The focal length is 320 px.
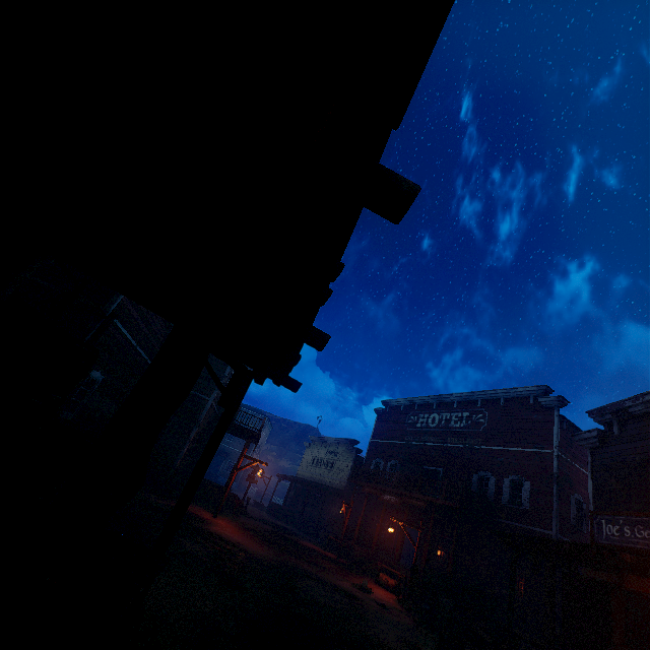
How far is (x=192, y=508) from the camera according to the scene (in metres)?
15.7

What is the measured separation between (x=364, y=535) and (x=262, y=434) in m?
30.4

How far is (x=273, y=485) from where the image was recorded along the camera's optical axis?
63.0 metres

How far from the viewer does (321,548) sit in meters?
21.5

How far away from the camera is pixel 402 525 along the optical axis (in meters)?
16.3

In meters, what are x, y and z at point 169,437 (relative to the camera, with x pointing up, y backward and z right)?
(-5.92, -17.14, -8.22)

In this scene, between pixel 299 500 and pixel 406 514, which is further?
pixel 299 500

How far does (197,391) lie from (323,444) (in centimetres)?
2186

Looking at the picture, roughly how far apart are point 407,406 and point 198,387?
1833cm

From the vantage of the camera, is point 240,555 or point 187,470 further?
point 187,470

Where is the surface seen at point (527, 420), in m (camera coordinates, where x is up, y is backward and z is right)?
(-5.82, -19.72, 12.29)

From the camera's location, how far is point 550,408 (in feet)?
62.4

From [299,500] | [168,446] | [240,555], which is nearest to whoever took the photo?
[240,555]

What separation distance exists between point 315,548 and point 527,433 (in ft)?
47.9

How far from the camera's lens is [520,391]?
20.9 meters

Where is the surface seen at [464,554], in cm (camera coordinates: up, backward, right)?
(-1305, -1852, 796)

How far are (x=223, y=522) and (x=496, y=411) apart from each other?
700 inches

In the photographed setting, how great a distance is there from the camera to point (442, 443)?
23875mm

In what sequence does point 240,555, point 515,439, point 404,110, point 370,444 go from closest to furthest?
point 404,110 → point 240,555 → point 515,439 → point 370,444

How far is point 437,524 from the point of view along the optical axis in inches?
819

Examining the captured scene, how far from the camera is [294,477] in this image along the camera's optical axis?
114 ft

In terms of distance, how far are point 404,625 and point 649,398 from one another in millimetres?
10773

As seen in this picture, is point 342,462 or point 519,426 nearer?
point 519,426
